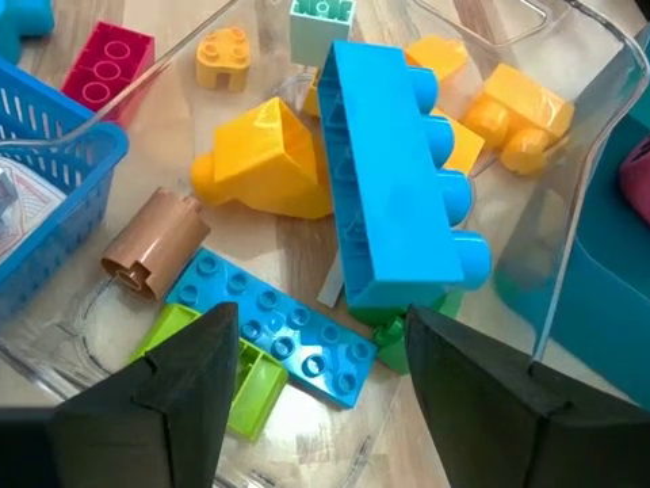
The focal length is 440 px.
[request] If I put my fingers on the right side of the brown peg, from the camera's view, are they between the brown peg and the bright blue brick near (325, 354)?
[reply] yes
[request] If this photo were rotated 180 degrees, would the brown peg end up left of centre?
[reply] no
[request] If you scatter-plot the objects' pixel coordinates on matplotlib's default y-up axes without inverting them, which of the brown peg or the bright blue brick near (325, 354) is plotted lower?
[reply] the brown peg
